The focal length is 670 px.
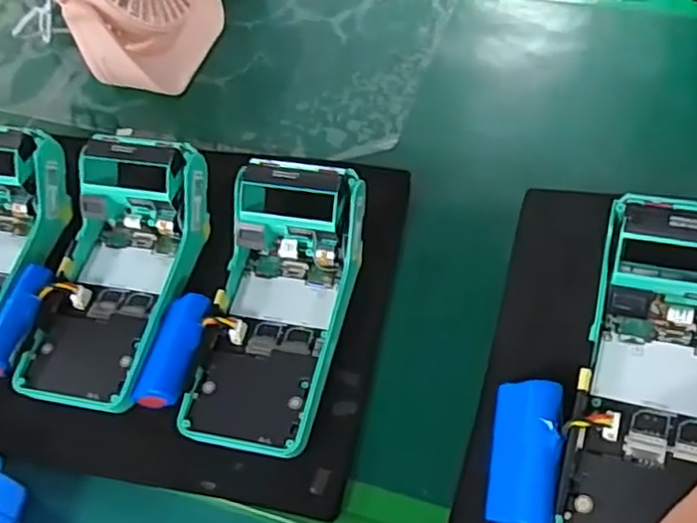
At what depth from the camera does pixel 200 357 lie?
0.388 meters

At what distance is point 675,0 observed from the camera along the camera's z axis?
579 millimetres

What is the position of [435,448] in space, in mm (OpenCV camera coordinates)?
(58, 125, 435)

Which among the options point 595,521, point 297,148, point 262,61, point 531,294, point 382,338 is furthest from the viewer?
point 262,61

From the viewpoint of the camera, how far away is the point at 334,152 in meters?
0.504

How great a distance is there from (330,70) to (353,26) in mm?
55

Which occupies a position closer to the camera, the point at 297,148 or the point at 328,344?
the point at 328,344

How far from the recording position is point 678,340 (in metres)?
0.311

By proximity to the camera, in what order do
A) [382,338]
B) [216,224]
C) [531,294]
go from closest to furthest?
[531,294] → [382,338] → [216,224]

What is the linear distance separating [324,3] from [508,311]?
1.218ft

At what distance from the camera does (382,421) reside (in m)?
0.414

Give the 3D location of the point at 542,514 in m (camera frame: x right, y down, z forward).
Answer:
(0.087, 0.114, 0.291)

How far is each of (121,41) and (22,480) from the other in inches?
12.41

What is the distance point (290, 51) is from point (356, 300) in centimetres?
26.7

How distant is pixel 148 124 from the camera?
0.551m

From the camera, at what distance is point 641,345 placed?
31.6cm

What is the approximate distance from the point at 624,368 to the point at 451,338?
0.154m

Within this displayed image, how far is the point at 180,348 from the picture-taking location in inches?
15.25

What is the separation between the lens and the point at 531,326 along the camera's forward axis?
0.355 meters

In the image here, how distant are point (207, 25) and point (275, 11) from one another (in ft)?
0.226

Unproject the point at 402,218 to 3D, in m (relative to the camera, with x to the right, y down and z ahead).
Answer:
(0.037, -0.029, 0.455)

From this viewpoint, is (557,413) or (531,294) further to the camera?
(531,294)

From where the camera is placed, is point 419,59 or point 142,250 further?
point 419,59
